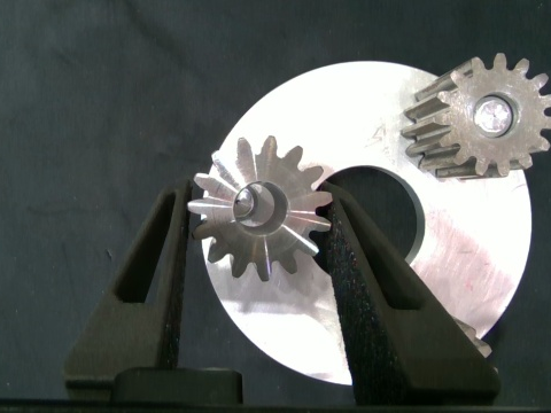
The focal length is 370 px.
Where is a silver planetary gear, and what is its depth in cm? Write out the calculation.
Position in the image: (476, 114)
Opposite edges: (477, 57), (482, 175)
Apparent size = √((482 - 477)² + (175 - 57)²) = 118 px
Actual size ≈ 4.1 cm
Distance = focal length · actual size / apparent size = 370 · 4.1 / 118 = 12.9 cm
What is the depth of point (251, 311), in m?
0.161
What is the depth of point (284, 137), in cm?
15.7
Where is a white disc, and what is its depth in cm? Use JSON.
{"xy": [331, 113], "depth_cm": 15.7}
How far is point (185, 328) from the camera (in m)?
0.169
